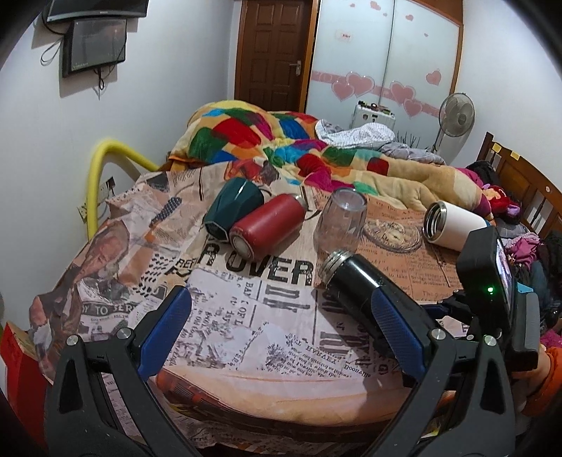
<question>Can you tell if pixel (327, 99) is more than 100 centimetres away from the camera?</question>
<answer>Yes</answer>
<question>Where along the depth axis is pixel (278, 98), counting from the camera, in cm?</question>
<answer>Estimated at 236.5 centimetres.</answer>
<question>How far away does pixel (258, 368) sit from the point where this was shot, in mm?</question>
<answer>Estimated at 192 millimetres.</answer>
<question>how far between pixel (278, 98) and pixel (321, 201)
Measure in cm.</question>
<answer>Somewhere around 237.9 centimetres.</answer>
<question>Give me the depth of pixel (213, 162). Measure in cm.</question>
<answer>I'd say 62.4 centimetres.</answer>
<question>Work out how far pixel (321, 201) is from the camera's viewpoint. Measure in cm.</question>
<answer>The depth is 55.6 centimetres.</answer>
